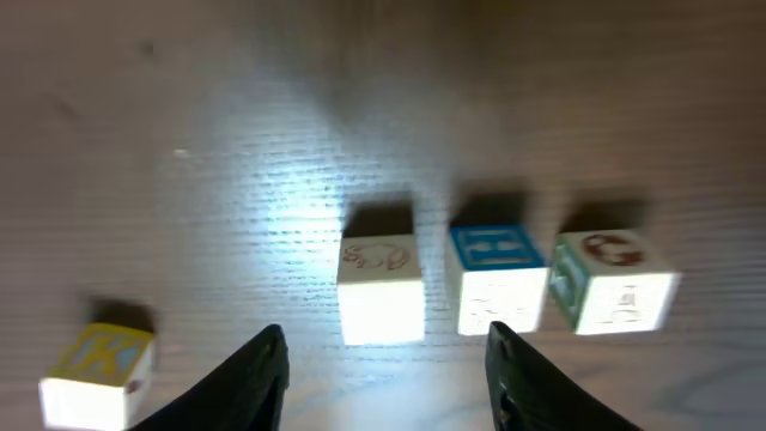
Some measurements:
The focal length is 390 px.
If something were placed exactly halfway between the blue-H block at x=496, y=247 and the pale block at x=381, y=297, would it appear to the right of the blue-H block at x=496, y=247? Answer: No
If the aim is to nudge the pale block at x=381, y=297 so it ends up further from the blue-H block at x=496, y=247, should the gripper contact the pale block at x=381, y=297 on its right or left side from the camera's perspective? Answer: Right
